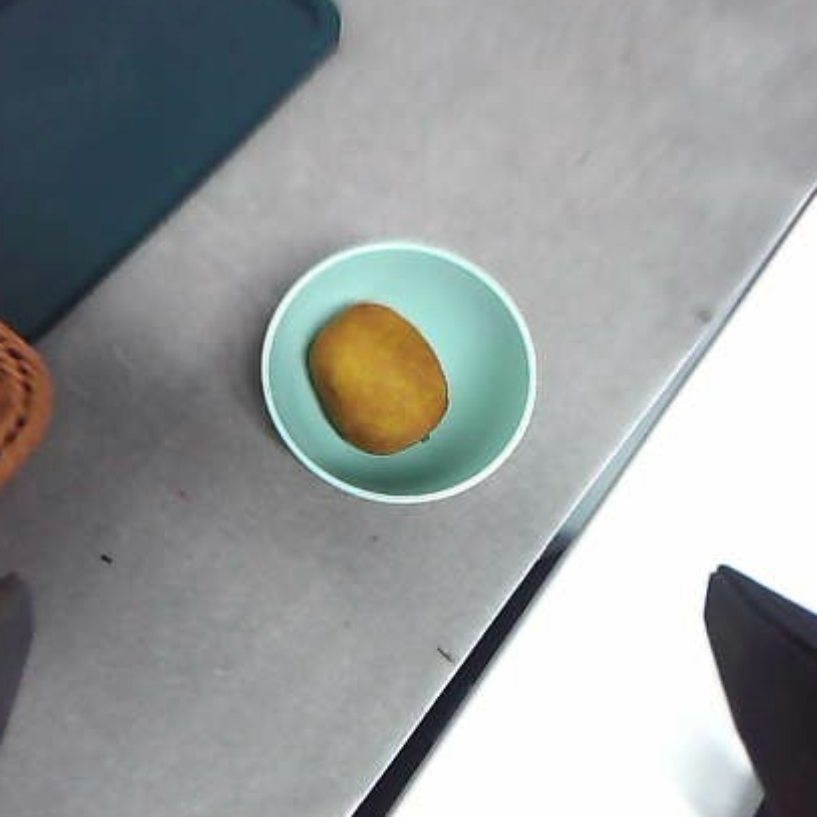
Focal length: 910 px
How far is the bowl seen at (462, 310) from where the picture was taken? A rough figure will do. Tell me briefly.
That's 432 mm.
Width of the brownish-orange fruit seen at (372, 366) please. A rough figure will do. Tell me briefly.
Something like 56 mm.
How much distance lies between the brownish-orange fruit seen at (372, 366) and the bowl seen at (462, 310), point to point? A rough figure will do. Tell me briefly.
Roughly 57 mm in a straight line.
